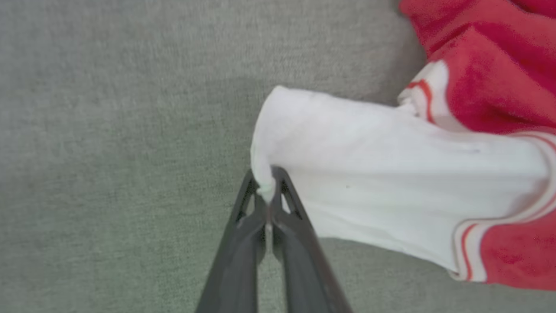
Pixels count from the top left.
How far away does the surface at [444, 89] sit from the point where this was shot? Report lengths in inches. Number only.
4.7

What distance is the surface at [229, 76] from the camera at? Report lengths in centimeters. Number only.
12.6

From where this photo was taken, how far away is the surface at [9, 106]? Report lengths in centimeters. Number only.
11.6

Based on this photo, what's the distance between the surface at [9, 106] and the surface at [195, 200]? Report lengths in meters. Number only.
0.090

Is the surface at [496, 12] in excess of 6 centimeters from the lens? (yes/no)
Yes.

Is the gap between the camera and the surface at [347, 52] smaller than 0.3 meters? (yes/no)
Yes.

